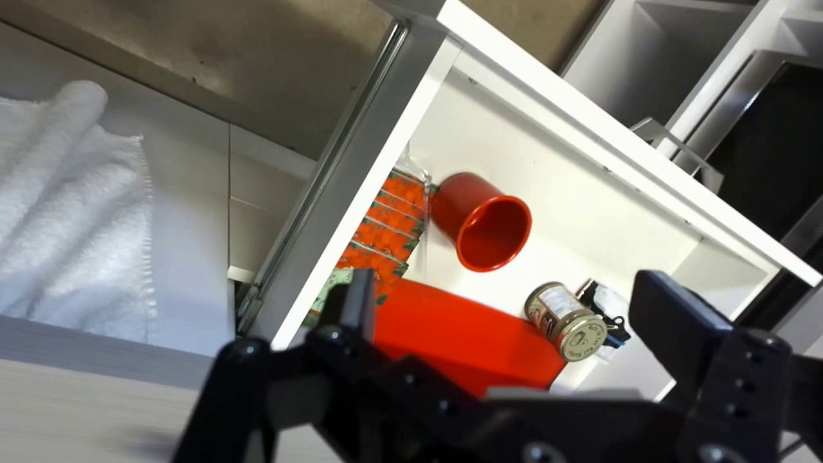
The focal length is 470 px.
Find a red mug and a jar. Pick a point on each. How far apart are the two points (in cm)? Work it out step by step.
Red mug: pixel (494, 231), depth ≈ 56.5 cm
Jar: pixel (566, 321), depth ≈ 63.0 cm
Difference across the image ≈ 16.2 cm
Depth difference = 63.0 - 56.5 = 6.5 cm
Total distance = sqrt(difference across the image^2 + depth difference^2) = sqrt(16.2^2 + 6.5^2) = 17.5 cm
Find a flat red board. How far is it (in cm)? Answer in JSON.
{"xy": [460, 334], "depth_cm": 65.8}
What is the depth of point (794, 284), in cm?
69.9
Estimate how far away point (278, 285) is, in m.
0.508
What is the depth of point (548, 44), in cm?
159.4
